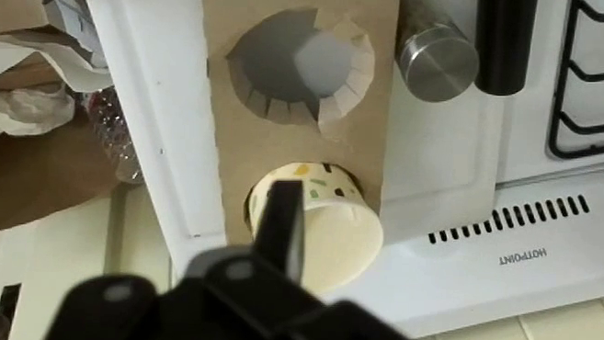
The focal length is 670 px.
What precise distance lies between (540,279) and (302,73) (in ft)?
1.004

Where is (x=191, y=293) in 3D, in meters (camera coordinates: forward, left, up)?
(0.119, 0.019, -0.021)

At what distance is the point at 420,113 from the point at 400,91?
1.27 inches

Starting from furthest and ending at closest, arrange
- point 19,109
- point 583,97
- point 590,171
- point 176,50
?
1. point 19,109
2. point 590,171
3. point 583,97
4. point 176,50

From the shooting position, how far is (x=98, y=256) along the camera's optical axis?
777 millimetres

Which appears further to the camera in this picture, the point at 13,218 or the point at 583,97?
the point at 13,218

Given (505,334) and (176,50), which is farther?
(505,334)

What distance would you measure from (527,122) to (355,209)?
0.258 meters

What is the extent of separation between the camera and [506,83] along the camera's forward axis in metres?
0.468

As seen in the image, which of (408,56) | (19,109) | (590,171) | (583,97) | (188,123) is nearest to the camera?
(408,56)

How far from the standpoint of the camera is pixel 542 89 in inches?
22.77

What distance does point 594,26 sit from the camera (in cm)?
54.6

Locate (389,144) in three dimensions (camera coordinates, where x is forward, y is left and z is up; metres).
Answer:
(0.536, -0.070, 0.020)

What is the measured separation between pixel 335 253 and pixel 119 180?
0.430 m

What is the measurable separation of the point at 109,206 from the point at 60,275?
0.327ft

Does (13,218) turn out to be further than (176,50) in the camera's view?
Yes

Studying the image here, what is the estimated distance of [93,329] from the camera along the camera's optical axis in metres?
0.103

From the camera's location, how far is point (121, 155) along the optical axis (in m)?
0.760

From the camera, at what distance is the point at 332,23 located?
36.9 cm

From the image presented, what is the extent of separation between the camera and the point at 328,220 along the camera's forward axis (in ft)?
1.395

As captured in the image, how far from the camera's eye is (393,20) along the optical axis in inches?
14.65

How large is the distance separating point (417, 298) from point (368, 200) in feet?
0.610

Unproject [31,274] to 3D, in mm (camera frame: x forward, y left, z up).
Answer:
(779, 296, -114)
